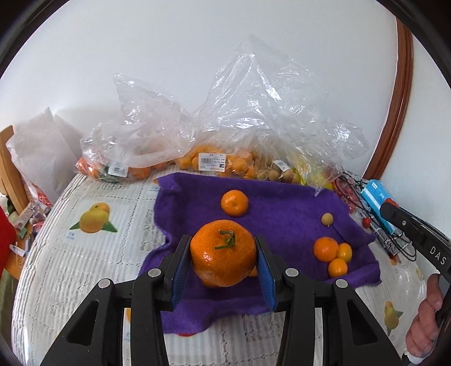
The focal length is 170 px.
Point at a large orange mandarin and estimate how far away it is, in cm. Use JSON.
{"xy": [223, 252], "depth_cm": 9.1}
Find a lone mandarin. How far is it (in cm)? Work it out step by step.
Location: (234, 203)
Edge pixels: (225, 193), (244, 213)
Size in the image = √((244 − 225)² + (213 − 193)²) = 28 px
Actual size ≈ 4.2 cm
Depth = focal length × actual size ÷ size in the image = 170 × 4.2 ÷ 28 = 25.5 cm
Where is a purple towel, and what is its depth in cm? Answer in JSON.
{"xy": [282, 203], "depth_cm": 31.8}
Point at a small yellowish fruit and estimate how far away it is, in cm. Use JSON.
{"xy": [327, 219], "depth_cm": 28.1}
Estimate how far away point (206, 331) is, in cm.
13.8
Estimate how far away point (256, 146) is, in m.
0.33
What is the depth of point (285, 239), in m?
0.25
